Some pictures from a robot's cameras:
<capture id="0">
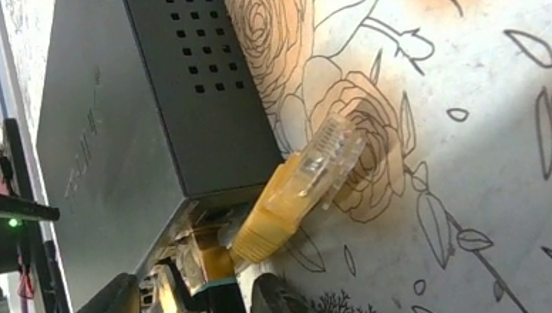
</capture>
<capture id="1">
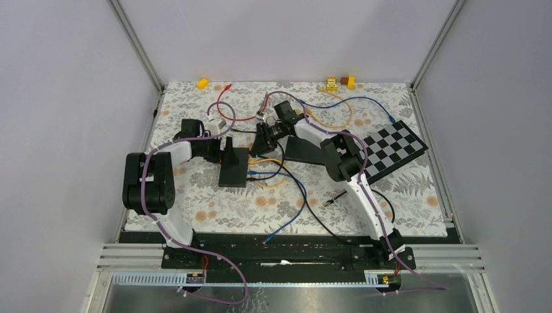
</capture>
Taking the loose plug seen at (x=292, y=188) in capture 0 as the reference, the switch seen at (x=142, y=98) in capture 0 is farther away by 1 inch.
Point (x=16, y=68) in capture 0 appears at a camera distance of 19 inches.
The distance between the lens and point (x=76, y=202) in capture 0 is 9 inches.
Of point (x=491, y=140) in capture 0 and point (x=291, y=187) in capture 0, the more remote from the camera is point (x=291, y=187) in capture 0.
